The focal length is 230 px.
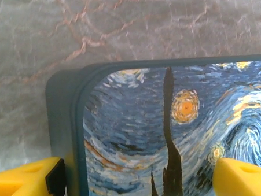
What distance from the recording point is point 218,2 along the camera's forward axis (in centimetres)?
18.5

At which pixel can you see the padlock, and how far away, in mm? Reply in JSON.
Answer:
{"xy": [129, 119], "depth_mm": 70}

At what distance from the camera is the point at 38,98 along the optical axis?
12.9cm

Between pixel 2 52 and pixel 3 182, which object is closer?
pixel 3 182

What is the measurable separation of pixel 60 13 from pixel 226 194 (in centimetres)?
12.1

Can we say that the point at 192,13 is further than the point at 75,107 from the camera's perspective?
Yes

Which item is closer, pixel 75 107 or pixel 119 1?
pixel 75 107

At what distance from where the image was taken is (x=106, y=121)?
0.07 metres

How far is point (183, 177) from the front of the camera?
8.3cm

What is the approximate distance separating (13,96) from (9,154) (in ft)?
0.10

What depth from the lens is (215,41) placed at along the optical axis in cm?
18.7

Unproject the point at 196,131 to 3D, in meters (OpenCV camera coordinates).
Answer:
(0.024, 0.012, 0.084)

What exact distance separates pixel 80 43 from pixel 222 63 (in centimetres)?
8.4

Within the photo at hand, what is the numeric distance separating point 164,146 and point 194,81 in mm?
25

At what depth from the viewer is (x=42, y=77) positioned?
12.8 cm

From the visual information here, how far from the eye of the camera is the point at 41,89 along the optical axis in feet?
0.42

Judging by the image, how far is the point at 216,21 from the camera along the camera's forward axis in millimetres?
185

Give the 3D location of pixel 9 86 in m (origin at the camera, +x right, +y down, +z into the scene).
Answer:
(-0.064, -0.006, 0.121)
